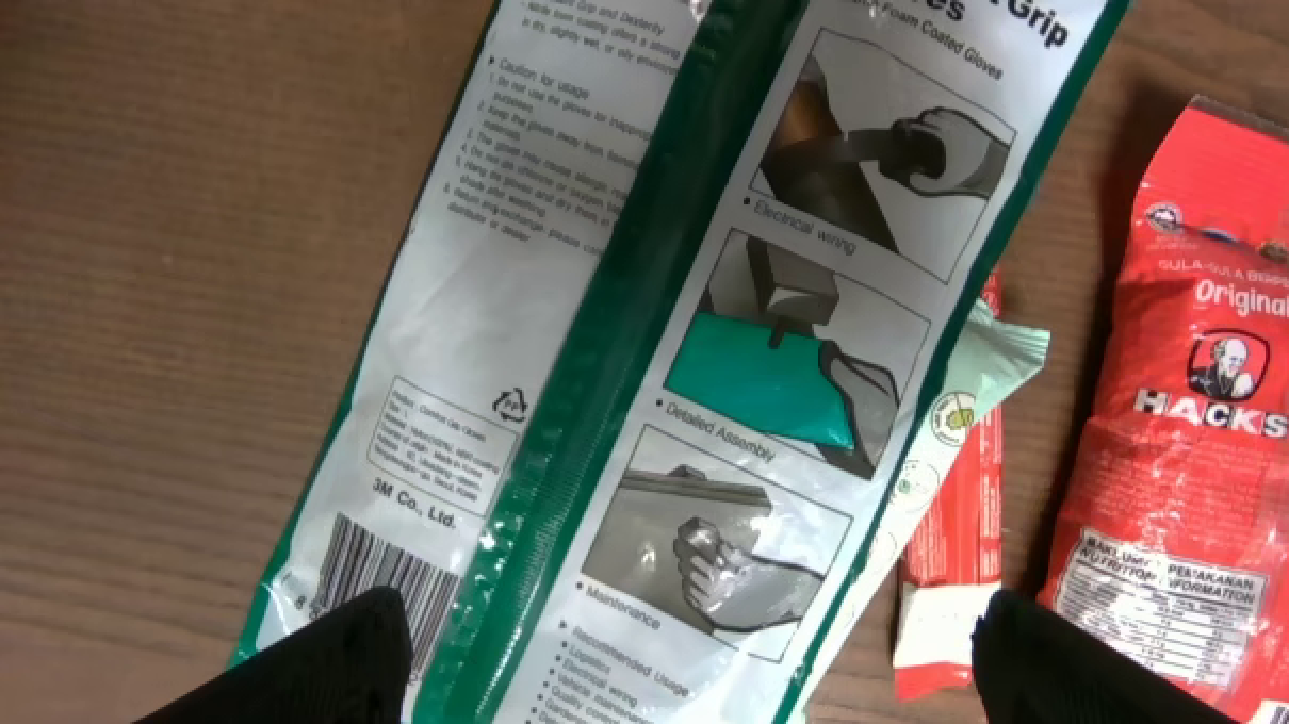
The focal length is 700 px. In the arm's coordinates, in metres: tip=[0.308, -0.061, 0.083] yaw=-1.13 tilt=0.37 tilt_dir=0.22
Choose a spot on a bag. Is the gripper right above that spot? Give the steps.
Bag: pixel (576, 480)
Where the gripper would land: (660, 516)
Error right in the picture ~ -0.019 m
Error up in the picture ~ 0.007 m
Picture right, in the arm's axes = (cos(yaw), sin(yaw)) = (cos(-1.13), sin(-1.13)) = (0.427, -0.904)
Picture up, in the arm's axes = (-sin(yaw), cos(yaw)) = (0.904, 0.427)
Move = error right * picture right + error up * picture up = -0.019 * (0.427, -0.904) + 0.007 * (0.904, 0.427) = (-0.002, 0.020) m
Target = tip + move = (0.308, -0.061) + (-0.002, 0.020) = (0.306, -0.041) m
Length of the move = sqrt((-0.002)**2 + 0.020**2) = 0.02010 m
Lined up (within 0.02 m)? 0.02010 >= 0.02, so no
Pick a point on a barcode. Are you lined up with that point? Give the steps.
Barcode: pixel (367, 563)
Where the gripper would land: (660, 516)
Error right in the picture ~ -0.069 m
Error up in the picture ~ -0.015 m
Picture right, in the arm's axes = (cos(yaw), sin(yaw)) = (cos(-1.13), sin(-1.13)) = (0.427, -0.904)
Picture up, in the arm's axes = (-sin(yaw), cos(yaw)) = (0.904, 0.427)
Move = error right * picture right + error up * picture up = -0.069 * (0.427, -0.904) + (-0.015) * (0.904, 0.427) = (-0.043, 0.056) m
Target = tip + move = (0.308, -0.061) + (-0.043, 0.056) = (0.265, -0.005) m
Length of the move = sqrt((-0.043)**2 + 0.056**2) = 0.071 m
Lined up (within 0.02 m)? 0.071 >= 0.02, so no
